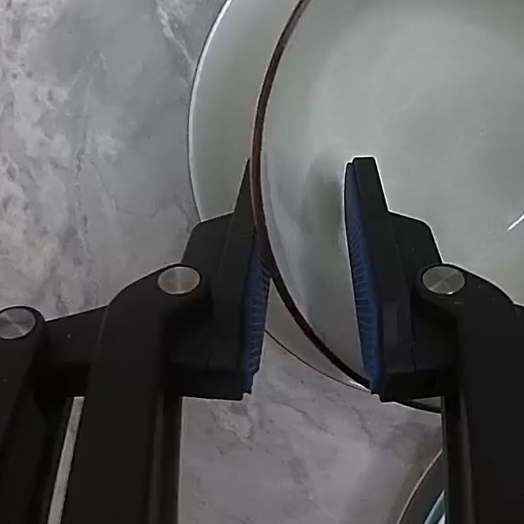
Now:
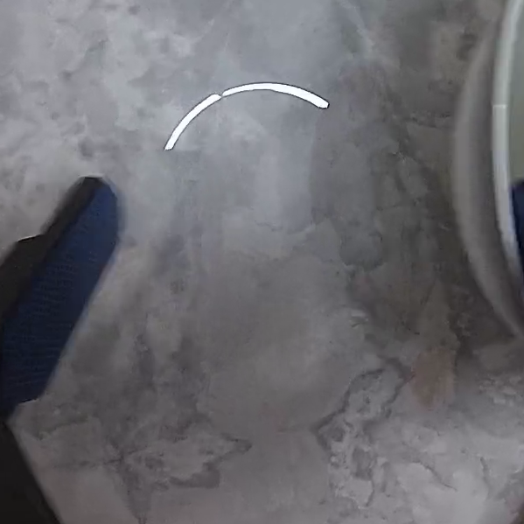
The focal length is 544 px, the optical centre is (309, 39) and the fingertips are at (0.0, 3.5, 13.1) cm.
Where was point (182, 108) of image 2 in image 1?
[65, 136]
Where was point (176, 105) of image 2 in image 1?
[61, 135]
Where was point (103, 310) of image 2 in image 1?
[33, 281]
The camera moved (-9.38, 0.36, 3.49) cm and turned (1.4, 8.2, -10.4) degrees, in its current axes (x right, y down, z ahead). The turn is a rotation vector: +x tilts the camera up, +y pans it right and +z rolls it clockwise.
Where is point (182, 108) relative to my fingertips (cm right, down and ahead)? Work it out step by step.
Same point in image 1: (65, 136)
Lens distortion: too large to triangulate
Depth by eye ≈ 14.4 cm
Right of the camera ≈ -3.5 cm
Down from the camera ≈ 1.9 cm
Offset = (right, down, depth) - fingertips = (-3.5, 1.9, 14.4) - (0.0, 3.5, 13.1) = (-3.5, -1.6, 1.3) cm
Between the fingers? no
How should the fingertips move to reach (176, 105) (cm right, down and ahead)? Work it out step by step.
Same point in image 1: (61, 135)
Lens distortion: too large to triangulate
Depth by eye ≈ 14.3 cm
Right of the camera = (x - centre x) · depth / focal length = (176 - 309) · 14.3 / 544 = -3.5 cm
Down from the camera = (y - centre y) · depth / focal length = (105 - 39) · 14.3 / 544 = 1.7 cm
Offset = (right, down, depth) - fingertips = (-3.5, 1.7, 14.3) - (0.0, 3.5, 13.1) = (-3.5, -1.8, 1.2) cm
Between the fingers? no
